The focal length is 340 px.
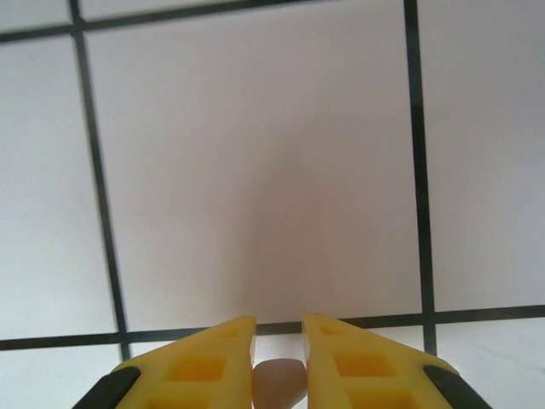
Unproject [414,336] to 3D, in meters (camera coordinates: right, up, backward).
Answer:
(0.045, -0.040, -0.106)

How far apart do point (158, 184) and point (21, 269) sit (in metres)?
0.057

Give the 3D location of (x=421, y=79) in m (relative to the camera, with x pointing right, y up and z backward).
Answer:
(0.044, 0.038, -0.098)

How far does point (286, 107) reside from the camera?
0.332 ft

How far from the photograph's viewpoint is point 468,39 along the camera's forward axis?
96 millimetres

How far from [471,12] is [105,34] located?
0.356 feet

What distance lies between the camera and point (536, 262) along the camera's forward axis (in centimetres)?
10.1

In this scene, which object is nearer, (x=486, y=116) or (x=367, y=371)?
(x=367, y=371)

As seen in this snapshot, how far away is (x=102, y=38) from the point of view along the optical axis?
0.103 m

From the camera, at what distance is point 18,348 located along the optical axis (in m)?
0.116

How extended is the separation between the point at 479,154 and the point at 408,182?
2.2cm

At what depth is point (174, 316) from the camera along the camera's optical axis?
110 mm

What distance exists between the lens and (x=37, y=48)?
10.4 centimetres

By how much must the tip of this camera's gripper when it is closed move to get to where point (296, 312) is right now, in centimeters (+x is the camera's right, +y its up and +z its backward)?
(0.6, 0.1, -1.4)

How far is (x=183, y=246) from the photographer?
0.353 ft

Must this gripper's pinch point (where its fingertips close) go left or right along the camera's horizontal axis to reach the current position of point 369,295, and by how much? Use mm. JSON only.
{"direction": "right", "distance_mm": 28}

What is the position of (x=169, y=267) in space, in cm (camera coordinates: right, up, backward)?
(-3.3, -1.9, -10.9)

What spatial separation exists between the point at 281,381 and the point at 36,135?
10.7 cm

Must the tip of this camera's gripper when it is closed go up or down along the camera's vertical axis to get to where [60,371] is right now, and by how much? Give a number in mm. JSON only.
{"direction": "down", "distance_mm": 22}

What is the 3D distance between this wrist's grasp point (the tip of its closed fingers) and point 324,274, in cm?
2.3

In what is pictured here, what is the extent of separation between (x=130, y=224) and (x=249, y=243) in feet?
0.128

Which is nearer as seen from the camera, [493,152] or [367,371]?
[367,371]

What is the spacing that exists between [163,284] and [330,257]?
0.054 meters

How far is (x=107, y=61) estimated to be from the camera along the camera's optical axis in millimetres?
103
